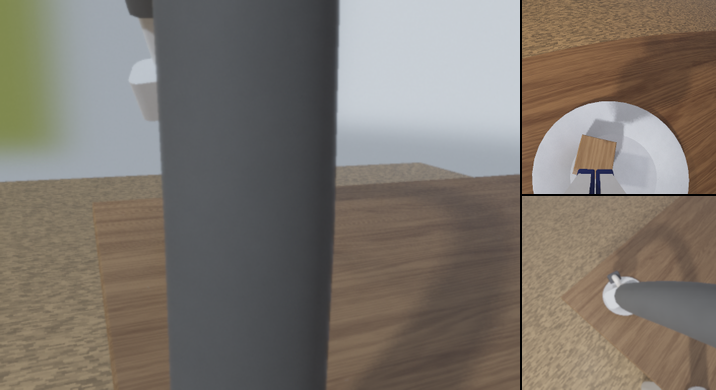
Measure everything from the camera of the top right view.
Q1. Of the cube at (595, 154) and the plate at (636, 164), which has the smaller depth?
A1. The cube.

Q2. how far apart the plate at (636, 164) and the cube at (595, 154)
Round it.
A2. 7 cm.

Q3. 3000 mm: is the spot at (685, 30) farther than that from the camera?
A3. No.

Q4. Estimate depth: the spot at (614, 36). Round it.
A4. 180 cm.

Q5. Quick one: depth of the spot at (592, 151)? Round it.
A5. 16 cm.

